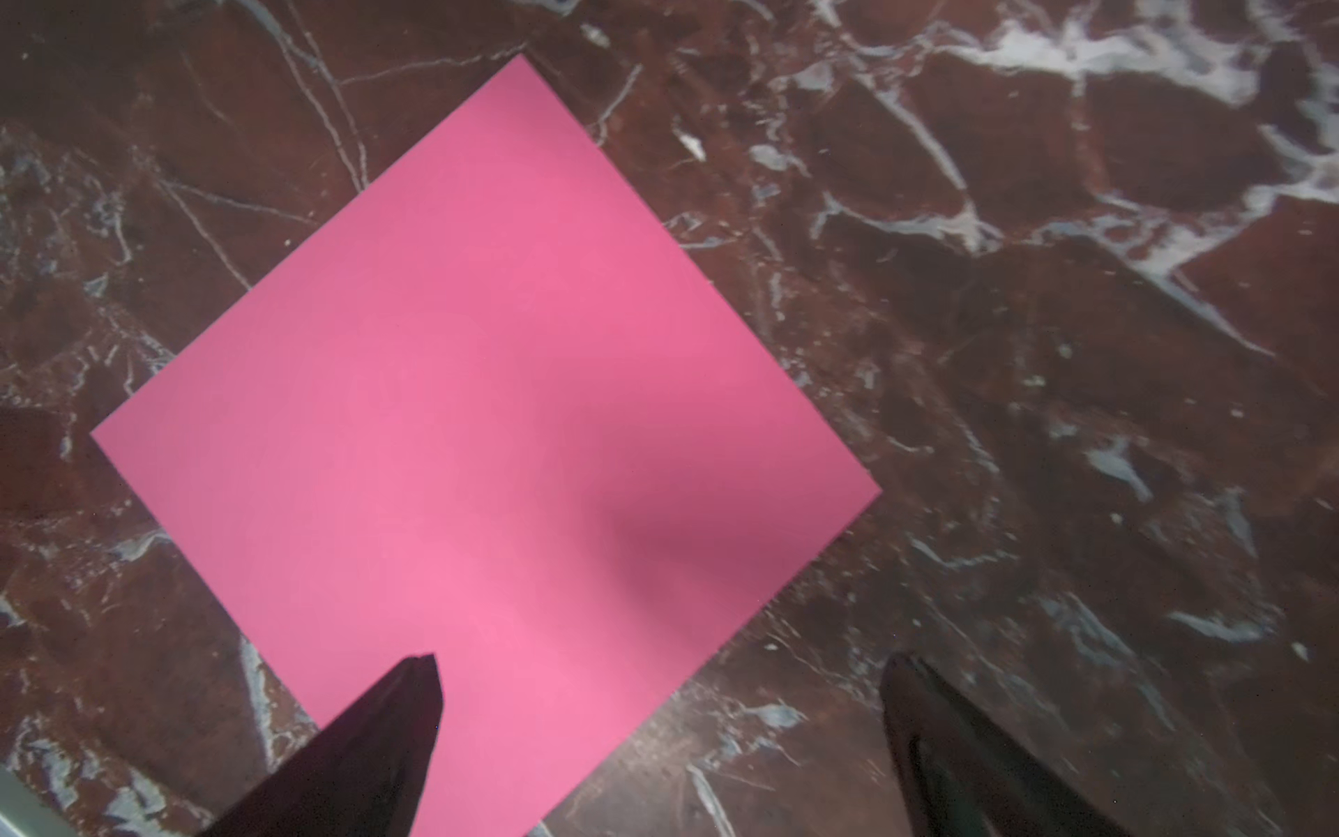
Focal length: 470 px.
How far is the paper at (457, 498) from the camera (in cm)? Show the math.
True size ≈ 19.0 cm
Edges: (270, 663), (707, 281)
Size in the image = √((707 − 270)² + (663 − 281)²) = 580 px
Depth = focal length × true size / size in the image = 470 × 19.0 / 580 = 15.4 cm
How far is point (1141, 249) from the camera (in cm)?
16.6
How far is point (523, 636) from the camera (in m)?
0.158
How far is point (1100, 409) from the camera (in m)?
0.164
